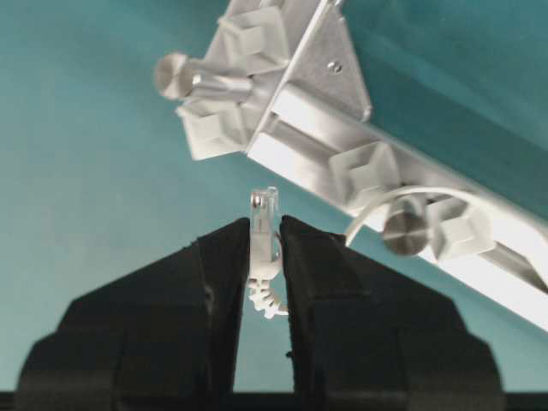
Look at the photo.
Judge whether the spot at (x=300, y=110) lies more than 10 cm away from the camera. Yes.
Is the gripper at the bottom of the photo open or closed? The gripper is closed or nearly closed, with its fingertips close together.
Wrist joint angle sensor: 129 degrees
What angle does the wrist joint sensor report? 129 degrees
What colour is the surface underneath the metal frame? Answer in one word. Teal
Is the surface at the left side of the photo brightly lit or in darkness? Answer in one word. Bright
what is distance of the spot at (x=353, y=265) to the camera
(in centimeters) Approximately 10.3 cm.
